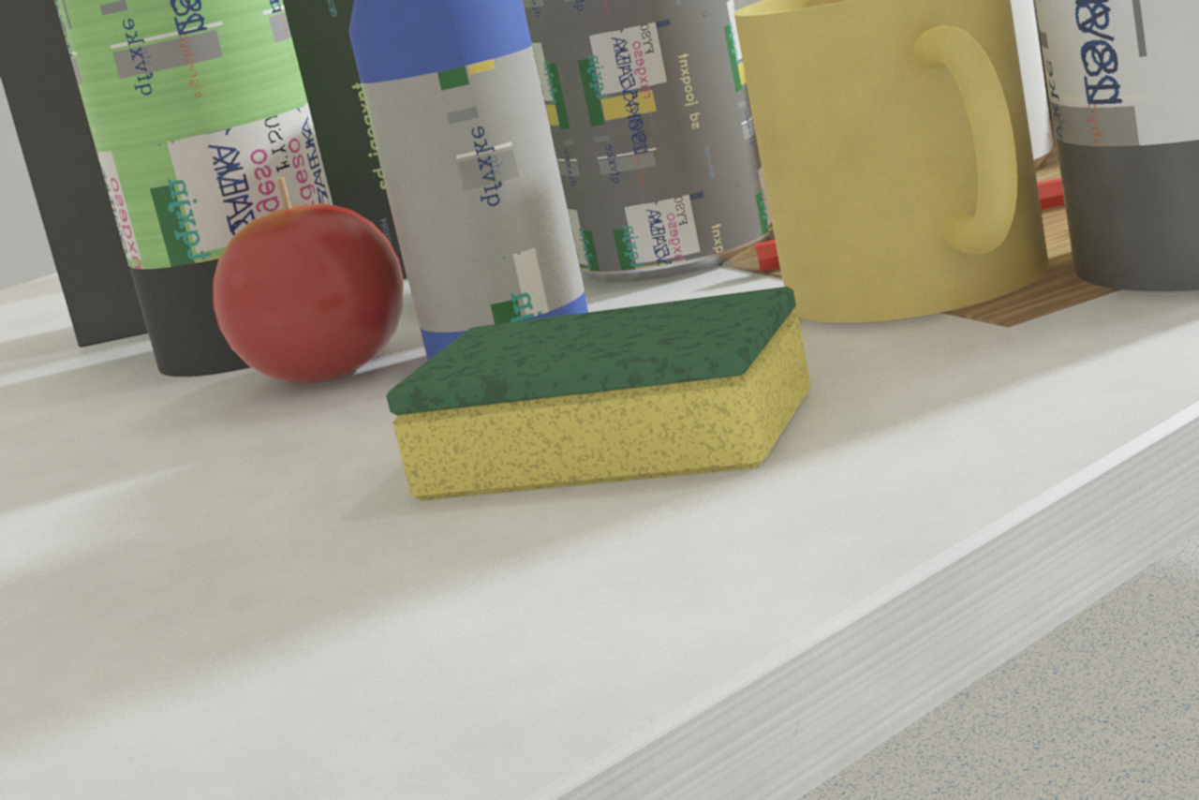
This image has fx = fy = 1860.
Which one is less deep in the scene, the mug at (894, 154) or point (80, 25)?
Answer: mug at (894, 154)
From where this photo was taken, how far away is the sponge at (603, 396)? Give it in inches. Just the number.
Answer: 17.1
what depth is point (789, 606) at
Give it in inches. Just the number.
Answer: 13.6
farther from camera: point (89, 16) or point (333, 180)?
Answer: point (333, 180)
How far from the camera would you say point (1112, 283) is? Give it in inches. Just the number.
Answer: 20.1
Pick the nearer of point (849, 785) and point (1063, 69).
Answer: point (1063, 69)
